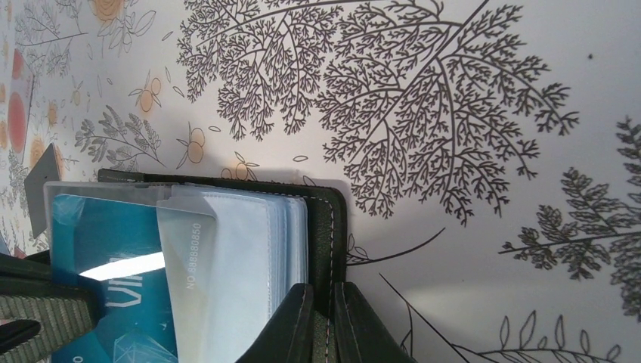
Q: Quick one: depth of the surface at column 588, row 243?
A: Close to 6.4 cm.
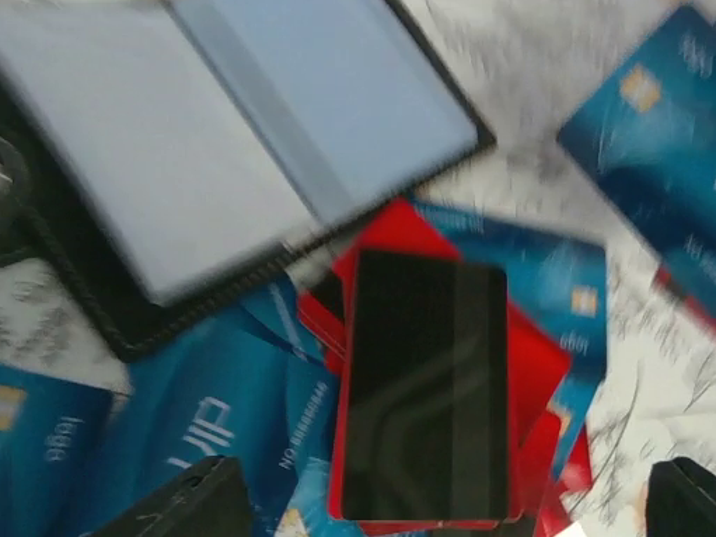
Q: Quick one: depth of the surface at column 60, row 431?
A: Close to 17.5 cm.
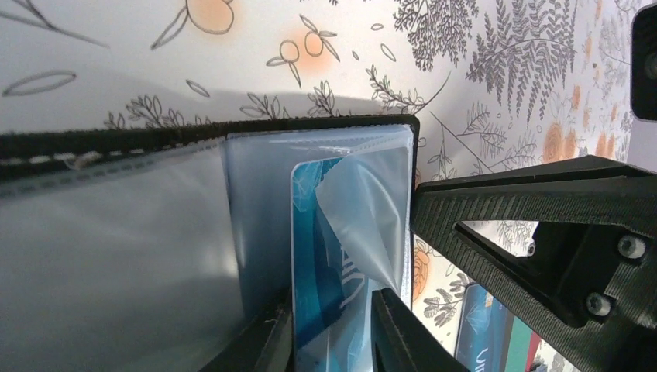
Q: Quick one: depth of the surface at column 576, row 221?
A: Close to 10.4 cm.
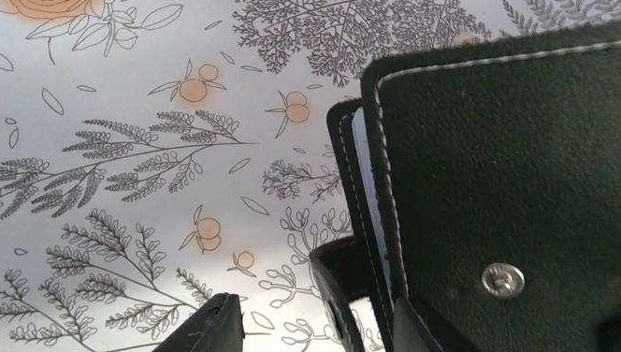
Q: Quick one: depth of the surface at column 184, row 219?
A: Close to 16.7 cm.
